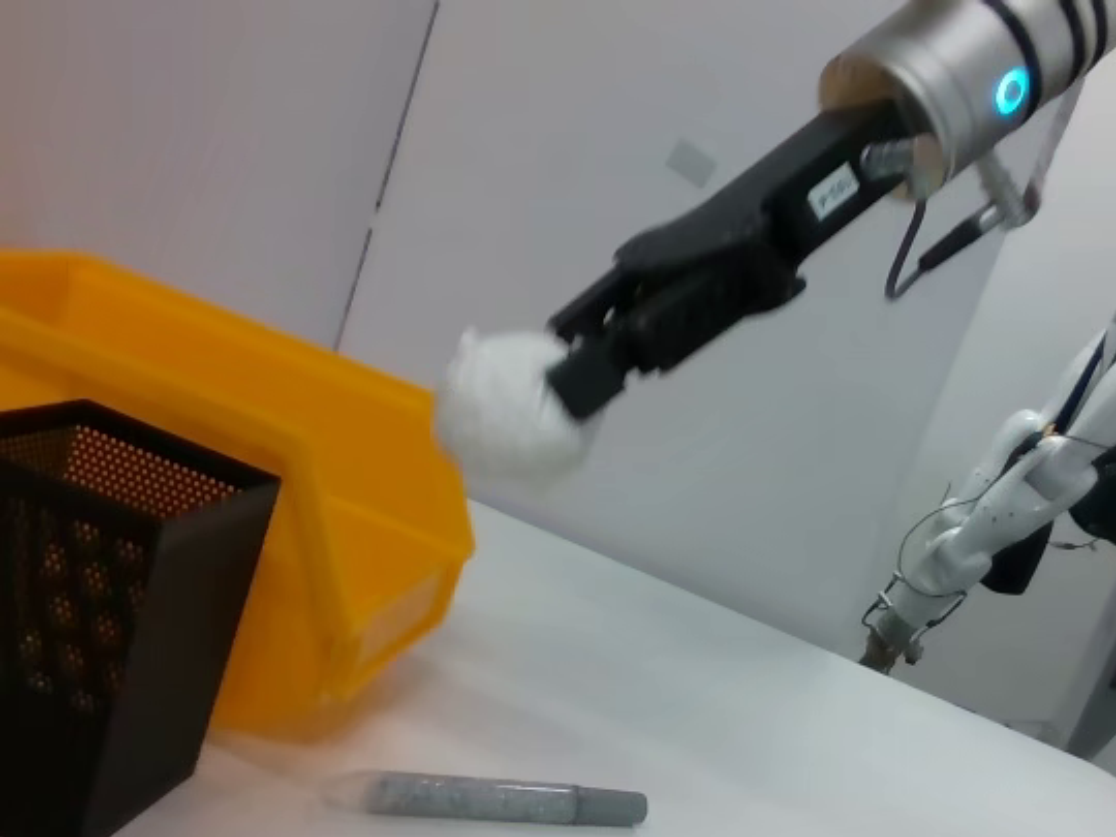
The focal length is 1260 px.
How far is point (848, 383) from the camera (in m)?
0.828
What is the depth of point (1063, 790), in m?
0.732
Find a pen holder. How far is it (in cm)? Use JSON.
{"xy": [131, 528], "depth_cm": 34.2}
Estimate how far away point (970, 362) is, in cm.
257.3
